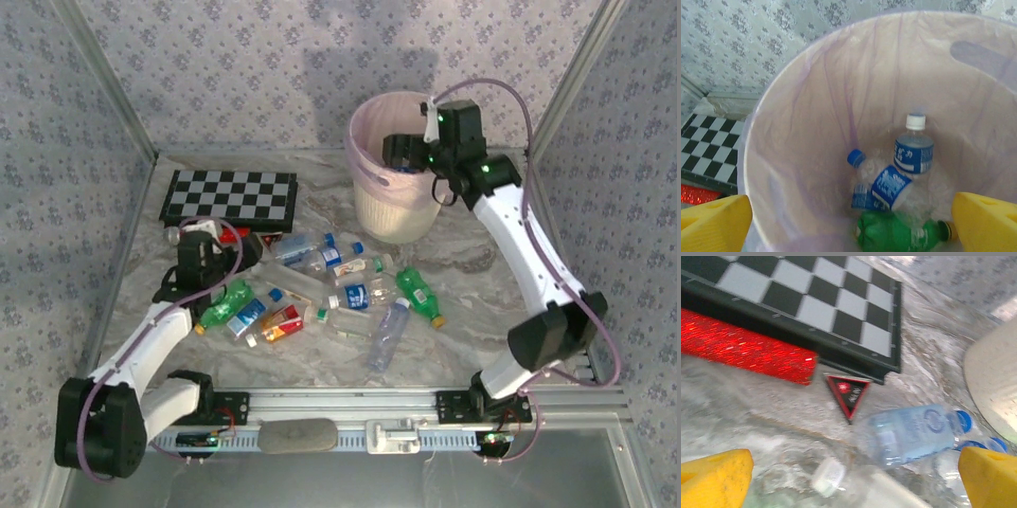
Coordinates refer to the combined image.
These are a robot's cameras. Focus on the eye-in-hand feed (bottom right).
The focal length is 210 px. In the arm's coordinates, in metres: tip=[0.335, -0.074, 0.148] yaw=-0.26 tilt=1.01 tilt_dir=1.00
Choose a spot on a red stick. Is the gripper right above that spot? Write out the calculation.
Red stick: at (744, 352)
Going straight down, the gripper lands at: (794, 476)
Gap right in the image ≈ -0.067 m
Gap up in the image ≈ 0.101 m
Image right, in the arm's axes = (cos(yaw), sin(yaw)) = (cos(-0.26), sin(-0.26)) = (0.966, -0.257)
Image up, in the arm's axes = (-sin(yaw), cos(yaw)) = (0.257, 0.966)
Move = gap right * image right + gap up * image up = -0.067 * (0.966, -0.257) + 0.101 * (0.257, 0.966) = (-0.039, 0.115) m
Target = tip + move = (0.335, -0.074) + (-0.039, 0.115) = (0.296, 0.041) m
Distance to move = sqrt((-0.039)^2 + 0.115^2) = 0.121 m
Lined up (within 0.02 m)? 0.121 >= 0.02, so no
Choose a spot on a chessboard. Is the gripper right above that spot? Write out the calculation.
Chessboard: at (823, 298)
Going straight down, the gripper lands at: (794, 476)
Gap right in the image ≈ -0.001 m
Gap up in the image ≈ 0.196 m
Image right, in the arm's axes = (cos(yaw), sin(yaw)) = (cos(-0.26), sin(-0.26)) = (0.966, -0.257)
Image up, in the arm's axes = (-sin(yaw), cos(yaw)) = (0.257, 0.966)
Move = gap right * image right + gap up * image up = -0.001 * (0.966, -0.257) + 0.196 * (0.257, 0.966) = (0.049, 0.190) m
Target = tip + move = (0.335, -0.074) + (0.049, 0.190) = (0.384, 0.116) m
Distance to move = sqrt(0.049^2 + 0.190^2) = 0.196 m
Lined up (within 0.02 m)? 0.196 >= 0.02, so no
